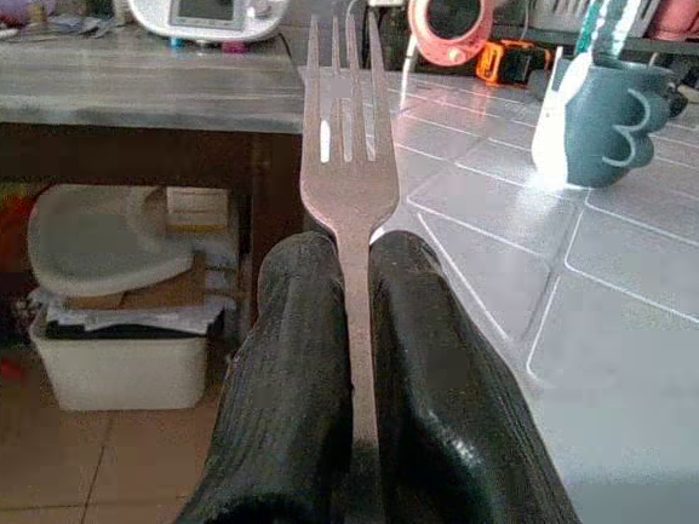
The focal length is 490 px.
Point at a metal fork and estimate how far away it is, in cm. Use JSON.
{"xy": [350, 196], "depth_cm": 11.5}
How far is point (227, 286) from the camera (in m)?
0.989
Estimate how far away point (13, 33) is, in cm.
78.2
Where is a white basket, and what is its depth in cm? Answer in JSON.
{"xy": [97, 375], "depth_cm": 95.8}
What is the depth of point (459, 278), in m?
0.245
